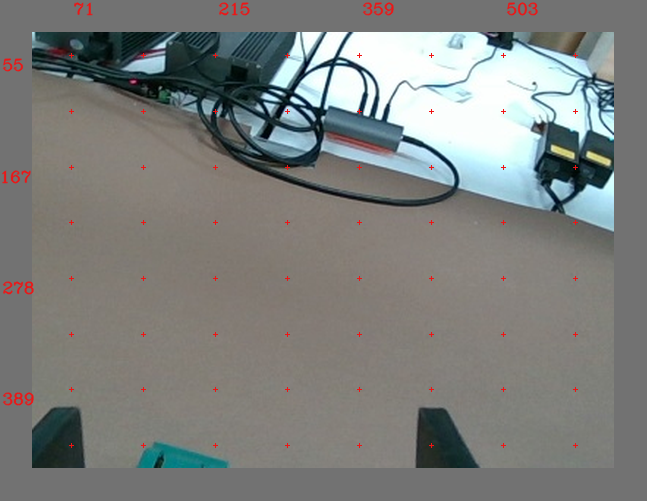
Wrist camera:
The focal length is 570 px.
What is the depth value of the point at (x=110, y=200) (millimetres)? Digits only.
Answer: 496
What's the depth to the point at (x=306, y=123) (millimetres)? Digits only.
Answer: 677
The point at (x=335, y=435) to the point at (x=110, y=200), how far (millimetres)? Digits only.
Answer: 285
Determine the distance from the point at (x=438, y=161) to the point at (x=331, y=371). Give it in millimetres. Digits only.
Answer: 373
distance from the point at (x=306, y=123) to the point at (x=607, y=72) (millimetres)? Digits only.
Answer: 727
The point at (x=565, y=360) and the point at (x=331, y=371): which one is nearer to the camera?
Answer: point at (x=331, y=371)
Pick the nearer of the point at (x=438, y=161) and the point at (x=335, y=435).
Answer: point at (x=335, y=435)
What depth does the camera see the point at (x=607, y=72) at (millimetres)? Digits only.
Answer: 1096
